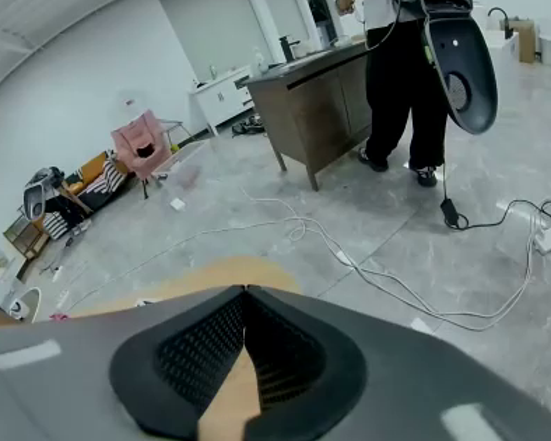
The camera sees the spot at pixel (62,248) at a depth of 215.0 centimeters.
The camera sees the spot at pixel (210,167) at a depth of 217.0 centimeters.
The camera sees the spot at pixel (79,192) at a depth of 254.4 centimeters.
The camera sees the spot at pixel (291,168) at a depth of 170.4 centimeters.
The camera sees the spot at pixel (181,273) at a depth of 127.0 centimeters.
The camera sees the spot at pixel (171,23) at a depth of 230.6 centimeters.
